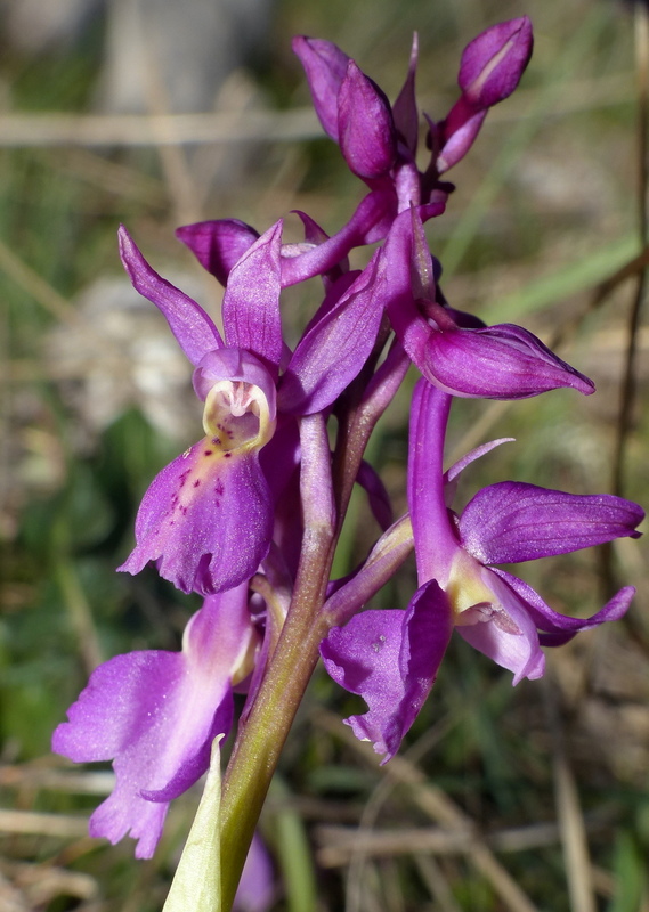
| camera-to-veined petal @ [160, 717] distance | 10 cm. |
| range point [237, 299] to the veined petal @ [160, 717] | 3 cm. |
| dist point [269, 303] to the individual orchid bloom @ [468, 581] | 2 cm. |
